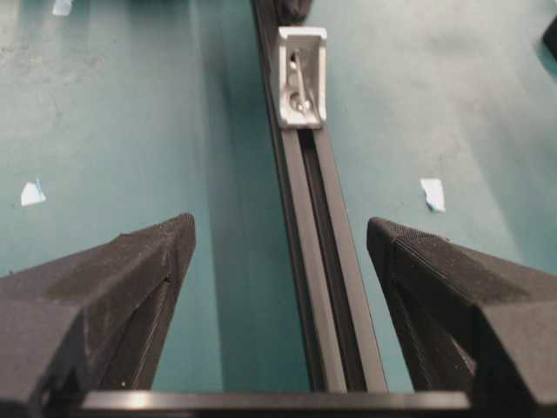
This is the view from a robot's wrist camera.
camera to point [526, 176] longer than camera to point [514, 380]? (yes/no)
yes
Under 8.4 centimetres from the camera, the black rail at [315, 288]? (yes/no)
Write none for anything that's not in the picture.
no
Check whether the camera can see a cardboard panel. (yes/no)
no
